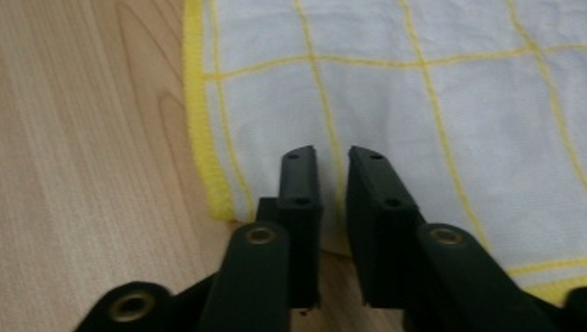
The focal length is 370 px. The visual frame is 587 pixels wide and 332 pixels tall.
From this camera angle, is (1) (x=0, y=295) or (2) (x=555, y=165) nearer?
(1) (x=0, y=295)

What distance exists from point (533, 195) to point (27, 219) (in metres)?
0.164

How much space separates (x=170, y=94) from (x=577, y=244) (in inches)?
5.82

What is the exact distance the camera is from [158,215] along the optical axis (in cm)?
11.5

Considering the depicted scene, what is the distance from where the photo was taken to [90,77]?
0.438 ft

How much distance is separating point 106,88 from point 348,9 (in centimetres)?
10.1

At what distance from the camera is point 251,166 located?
0.123 m

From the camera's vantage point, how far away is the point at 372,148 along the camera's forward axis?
12.9 cm

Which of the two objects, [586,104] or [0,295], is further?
[586,104]

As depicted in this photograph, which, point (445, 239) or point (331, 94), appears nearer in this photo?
point (445, 239)

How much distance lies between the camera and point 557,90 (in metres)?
0.142

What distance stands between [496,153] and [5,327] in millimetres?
161

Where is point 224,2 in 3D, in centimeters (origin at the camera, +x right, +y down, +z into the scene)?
(-2.9, -6.8, 15.3)

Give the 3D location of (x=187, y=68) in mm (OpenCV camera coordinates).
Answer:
(-39, -36, 136)

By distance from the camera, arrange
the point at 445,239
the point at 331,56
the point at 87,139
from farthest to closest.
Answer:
the point at 331,56 → the point at 87,139 → the point at 445,239

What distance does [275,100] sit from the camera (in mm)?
134

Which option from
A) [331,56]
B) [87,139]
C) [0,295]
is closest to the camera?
[0,295]

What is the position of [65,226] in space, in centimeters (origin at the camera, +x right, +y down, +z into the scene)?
(-6.9, 1.8, 11.1)

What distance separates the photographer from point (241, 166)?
0.403ft

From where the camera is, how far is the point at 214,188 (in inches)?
4.64

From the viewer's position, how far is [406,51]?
0.145 metres

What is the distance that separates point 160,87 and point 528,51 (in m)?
0.147

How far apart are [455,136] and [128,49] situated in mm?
126
